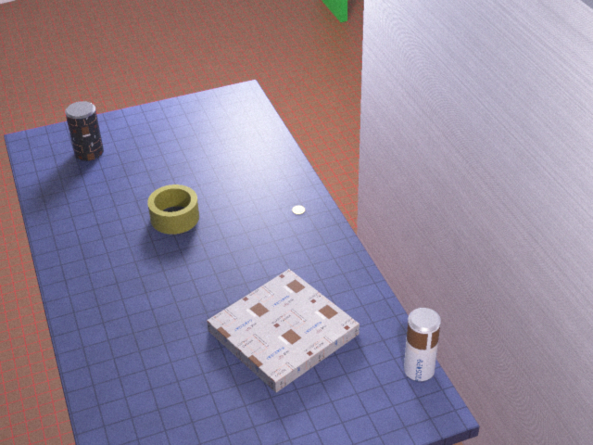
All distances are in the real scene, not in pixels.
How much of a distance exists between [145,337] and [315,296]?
0.32 meters

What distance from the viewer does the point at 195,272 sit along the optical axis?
5.833 ft

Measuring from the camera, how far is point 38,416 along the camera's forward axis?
98.19 inches

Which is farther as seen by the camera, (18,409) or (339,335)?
(18,409)

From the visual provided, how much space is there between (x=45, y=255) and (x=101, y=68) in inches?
85.57

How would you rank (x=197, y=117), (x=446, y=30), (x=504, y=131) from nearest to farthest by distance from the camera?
(x=504, y=131), (x=446, y=30), (x=197, y=117)

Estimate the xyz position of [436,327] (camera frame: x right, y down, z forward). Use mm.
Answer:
(228, 171, 1482)

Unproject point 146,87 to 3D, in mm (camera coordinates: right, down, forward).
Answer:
(-611, -551, 3728)

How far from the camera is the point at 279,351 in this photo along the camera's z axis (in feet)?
5.19

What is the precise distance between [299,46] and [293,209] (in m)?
2.16

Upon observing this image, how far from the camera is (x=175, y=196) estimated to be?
1911mm

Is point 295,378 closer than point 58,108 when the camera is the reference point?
Yes

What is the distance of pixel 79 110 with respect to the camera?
199.0 centimetres

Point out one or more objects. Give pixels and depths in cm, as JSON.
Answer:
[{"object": "can", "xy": [422, 344], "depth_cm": 149.7}]

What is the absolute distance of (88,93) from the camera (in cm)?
370.6

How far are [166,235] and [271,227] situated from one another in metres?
0.22

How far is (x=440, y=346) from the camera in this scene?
7.798ft

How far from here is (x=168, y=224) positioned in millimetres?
1846
